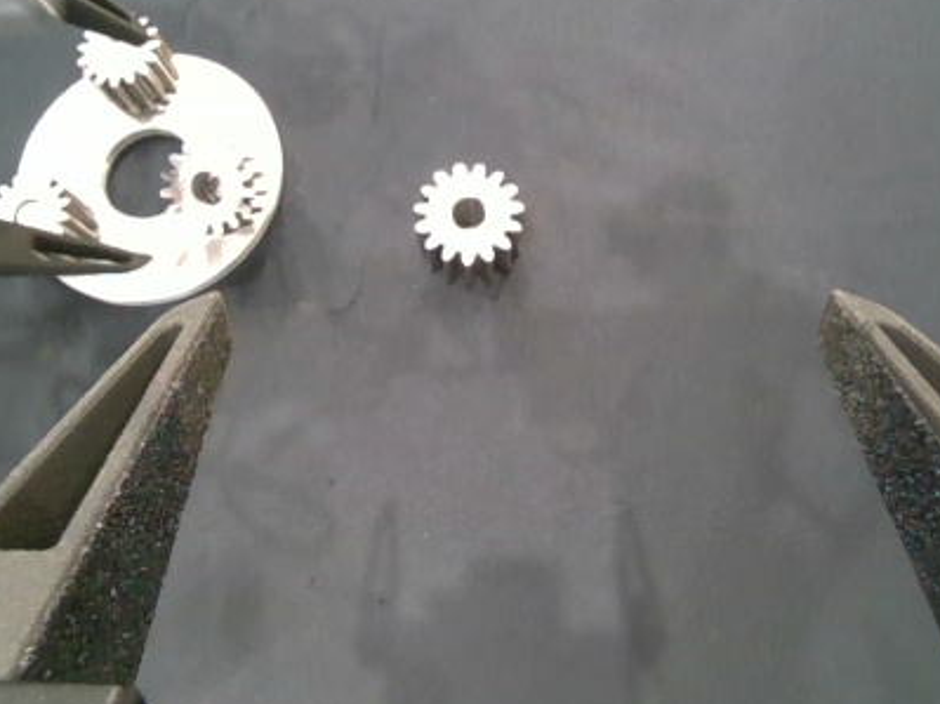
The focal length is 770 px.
Question: If this photo were printed on thin paper and viewed through the back against a light, would the small gear located at (472, 210) appear to the right or left of the smaller gear located at (215, 189)?
Answer: Left

Question: If the arm must grab whichever item is horizontally nearer the right edge of the image, which does it take, the small gear located at (472, 210) or the smaller gear located at (215, 189)?
Answer: The small gear

